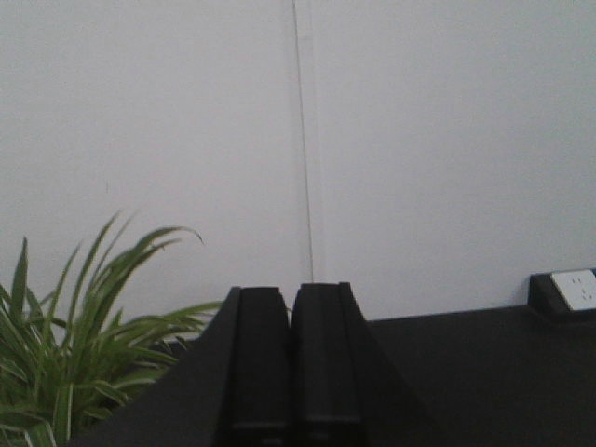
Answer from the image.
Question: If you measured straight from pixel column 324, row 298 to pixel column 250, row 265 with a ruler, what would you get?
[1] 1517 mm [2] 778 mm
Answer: [2]

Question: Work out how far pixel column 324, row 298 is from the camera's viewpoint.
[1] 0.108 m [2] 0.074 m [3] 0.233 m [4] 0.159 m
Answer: [1]

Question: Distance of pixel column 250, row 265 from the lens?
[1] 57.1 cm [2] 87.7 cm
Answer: [2]

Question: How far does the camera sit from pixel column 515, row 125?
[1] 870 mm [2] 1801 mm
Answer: [1]

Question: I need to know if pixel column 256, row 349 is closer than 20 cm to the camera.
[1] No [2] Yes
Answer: [2]

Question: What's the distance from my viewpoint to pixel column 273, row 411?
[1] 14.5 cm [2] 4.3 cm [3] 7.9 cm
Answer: [3]

